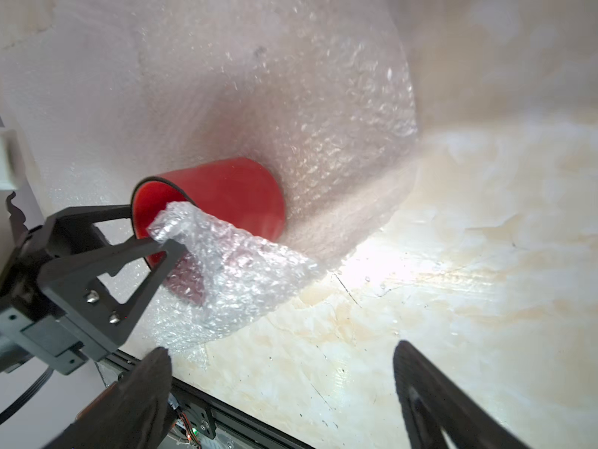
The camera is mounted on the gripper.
What is the direct line distance between the surface at 386,168 and the surface at 252,89, in cm? A rough figure will do.
=> 12
What's the spatial distance between the surface at 427,130 and the surface at 469,252, in cm? A rough figure will do.
=> 8
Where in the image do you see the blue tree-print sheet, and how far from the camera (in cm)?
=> blue tree-print sheet not visible
Locate a mug with one point.
=> 235,195
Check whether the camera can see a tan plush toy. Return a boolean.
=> false
